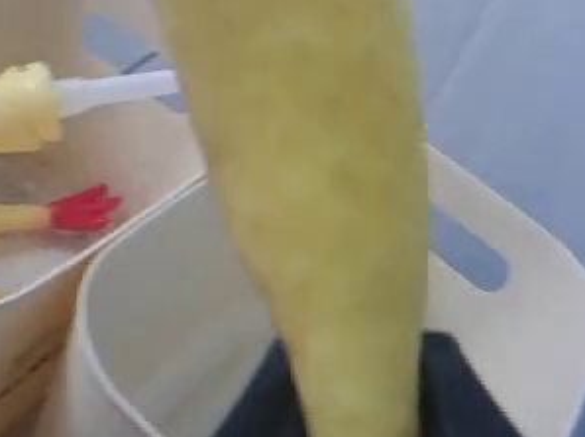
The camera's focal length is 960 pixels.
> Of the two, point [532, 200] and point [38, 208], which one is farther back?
point [532, 200]
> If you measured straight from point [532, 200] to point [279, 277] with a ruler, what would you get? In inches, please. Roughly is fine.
21 inches
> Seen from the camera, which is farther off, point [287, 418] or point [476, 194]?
point [476, 194]
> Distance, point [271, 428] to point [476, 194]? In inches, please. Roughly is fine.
16 inches
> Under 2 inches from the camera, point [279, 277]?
no
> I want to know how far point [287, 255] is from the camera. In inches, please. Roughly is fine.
4 inches
